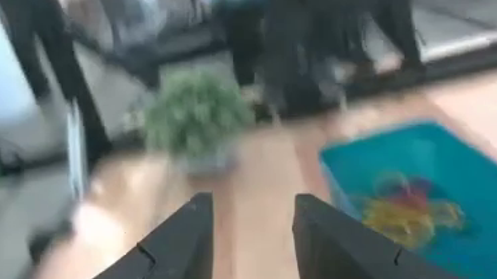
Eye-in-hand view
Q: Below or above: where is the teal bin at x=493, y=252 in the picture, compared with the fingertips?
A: The teal bin at x=493, y=252 appears below the fingertips in the picture.
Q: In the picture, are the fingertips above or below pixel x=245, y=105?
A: In the picture, the fingertips are below pixel x=245, y=105.
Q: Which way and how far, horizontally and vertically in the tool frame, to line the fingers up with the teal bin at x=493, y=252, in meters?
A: Shift 0.180 meters right and 0.123 meters down.
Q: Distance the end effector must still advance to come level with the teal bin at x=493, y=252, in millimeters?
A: 153 millimeters or so.
